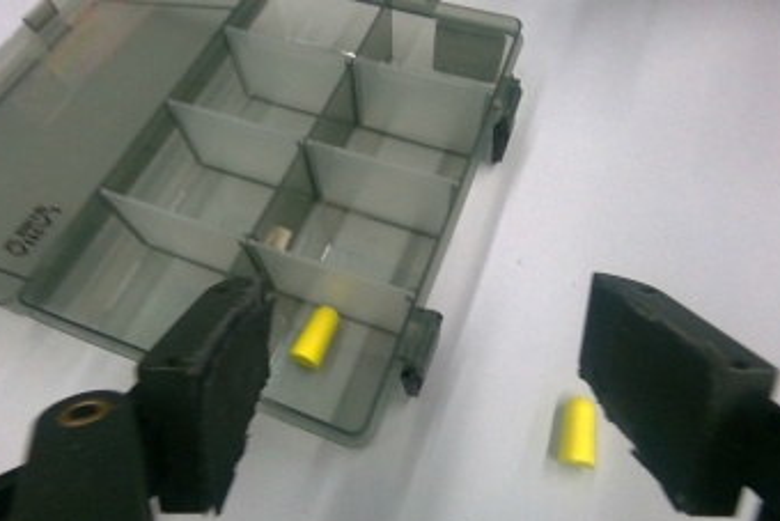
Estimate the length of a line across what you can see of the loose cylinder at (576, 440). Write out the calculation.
Real size ≈ 2.4 cm
Endpoints: (576, 398), (576, 464)
Apparent size = 464 - 398 = 66 px
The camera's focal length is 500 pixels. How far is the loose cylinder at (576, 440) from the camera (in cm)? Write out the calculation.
Distance = focal length · real size / apparent size = 500 · 2.4 / 66 = 18.2 cm
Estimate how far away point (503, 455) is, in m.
0.186
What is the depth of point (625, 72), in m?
0.267
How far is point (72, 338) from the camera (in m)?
0.208
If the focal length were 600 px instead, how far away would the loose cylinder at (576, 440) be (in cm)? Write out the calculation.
Distance = focal length · real size / apparent size = 600 · 2.4 / 66 = 21.8 cm
